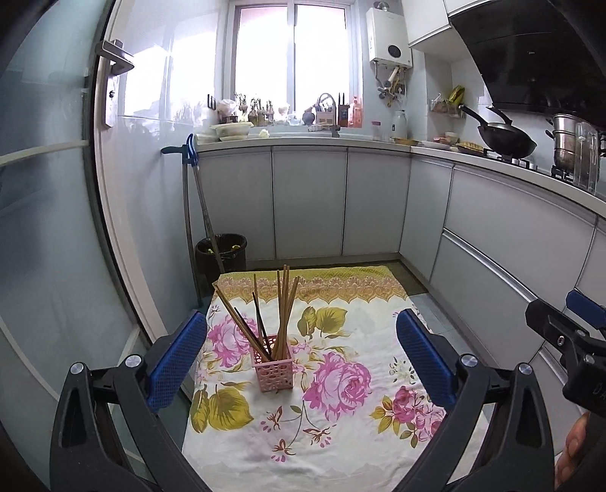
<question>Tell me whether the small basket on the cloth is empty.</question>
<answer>No, it has several thin sticks standing in it.</answer>
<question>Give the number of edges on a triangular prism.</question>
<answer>nine edges</answer>
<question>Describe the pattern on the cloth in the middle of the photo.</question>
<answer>large flowers and leaves</answer>
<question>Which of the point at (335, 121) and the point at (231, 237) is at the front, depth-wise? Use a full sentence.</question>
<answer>In the depth comparison of the point at (335, 121) and the point at (231, 237), the closer one is the point at (231, 237).</answer>
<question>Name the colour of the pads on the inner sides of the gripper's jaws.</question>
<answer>The pads are blue.</answer>
